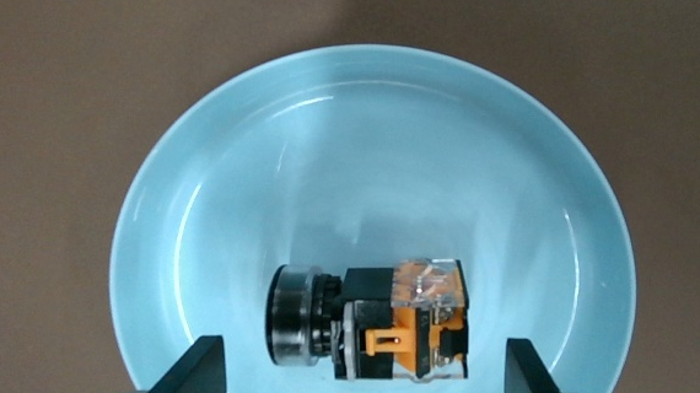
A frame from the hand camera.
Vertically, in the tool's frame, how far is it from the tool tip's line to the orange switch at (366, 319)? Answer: up by 0.020 meters
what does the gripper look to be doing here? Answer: Probably picking up a switch-like part
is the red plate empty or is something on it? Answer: The plate is light blue, not red, and there is a part on it.
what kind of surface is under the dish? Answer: Plain brown surface
